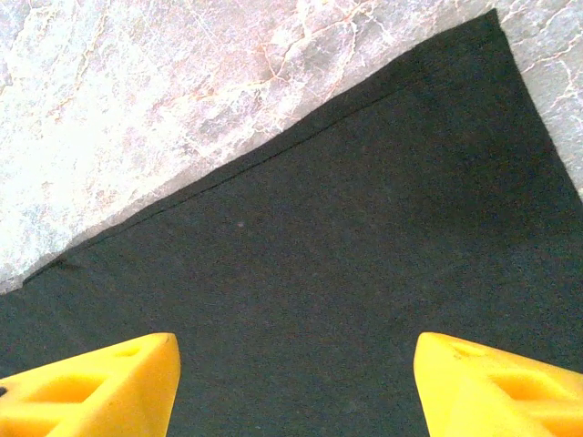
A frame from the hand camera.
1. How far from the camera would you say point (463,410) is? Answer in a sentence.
Point (463,410) appears at a camera distance of 0.068 m.
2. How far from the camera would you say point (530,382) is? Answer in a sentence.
Point (530,382) appears at a camera distance of 0.070 m.
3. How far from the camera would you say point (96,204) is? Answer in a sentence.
Point (96,204) appears at a camera distance of 0.169 m.
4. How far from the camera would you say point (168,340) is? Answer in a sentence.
Point (168,340) appears at a camera distance of 0.087 m.
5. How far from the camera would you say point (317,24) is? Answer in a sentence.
Point (317,24) appears at a camera distance of 0.110 m.
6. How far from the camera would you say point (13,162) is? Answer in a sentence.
Point (13,162) appears at a camera distance of 0.180 m.
